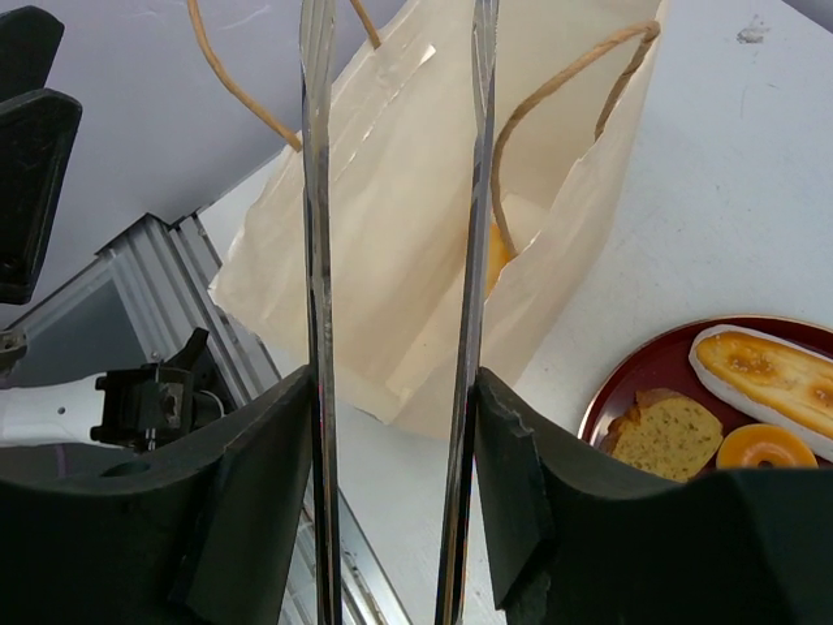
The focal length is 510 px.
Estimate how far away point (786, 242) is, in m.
0.485
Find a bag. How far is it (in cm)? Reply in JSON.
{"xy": [404, 130], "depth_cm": 34.8}
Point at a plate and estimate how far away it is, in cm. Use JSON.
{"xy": [657, 365], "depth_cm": 47.9}
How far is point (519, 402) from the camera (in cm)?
11.3
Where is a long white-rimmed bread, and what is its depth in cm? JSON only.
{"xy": [771, 378], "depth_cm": 41.8}
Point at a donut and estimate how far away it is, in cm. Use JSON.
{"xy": [756, 445], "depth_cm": 41.5}
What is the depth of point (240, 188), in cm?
68.2
